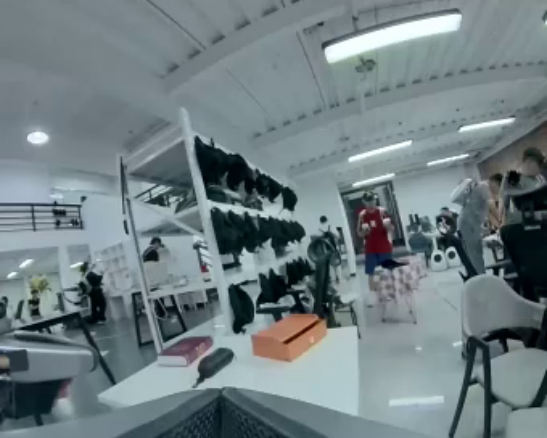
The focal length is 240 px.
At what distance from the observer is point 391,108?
3795 mm

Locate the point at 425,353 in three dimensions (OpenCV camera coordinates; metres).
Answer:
(1.370, 1.091, 1.791)

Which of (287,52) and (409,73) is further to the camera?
(409,73)

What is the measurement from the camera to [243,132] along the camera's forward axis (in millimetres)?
3653

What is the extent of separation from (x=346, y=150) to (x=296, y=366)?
16.882 ft

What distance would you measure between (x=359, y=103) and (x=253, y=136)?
162.5 centimetres

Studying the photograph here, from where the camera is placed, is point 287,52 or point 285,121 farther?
point 285,121

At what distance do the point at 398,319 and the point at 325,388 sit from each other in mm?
2669

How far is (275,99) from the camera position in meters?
3.013

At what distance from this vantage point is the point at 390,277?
258.1cm

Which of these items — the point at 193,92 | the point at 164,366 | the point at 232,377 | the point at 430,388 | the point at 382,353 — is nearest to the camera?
the point at 232,377

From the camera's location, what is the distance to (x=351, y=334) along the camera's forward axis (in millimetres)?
852

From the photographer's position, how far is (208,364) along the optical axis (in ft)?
2.238

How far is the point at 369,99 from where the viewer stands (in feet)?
11.043

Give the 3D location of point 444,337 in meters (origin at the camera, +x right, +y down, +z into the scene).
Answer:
(1.677, 1.033, 1.959)

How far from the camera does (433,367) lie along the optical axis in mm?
1551

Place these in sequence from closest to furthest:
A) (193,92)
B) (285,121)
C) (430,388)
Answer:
(430,388), (193,92), (285,121)

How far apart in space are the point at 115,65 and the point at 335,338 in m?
2.434

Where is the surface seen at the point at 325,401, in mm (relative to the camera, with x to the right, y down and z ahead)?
(140, 422, 479)

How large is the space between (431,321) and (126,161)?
3.260m

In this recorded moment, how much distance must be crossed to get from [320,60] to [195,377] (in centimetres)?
296.5

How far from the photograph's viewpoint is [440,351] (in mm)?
1746
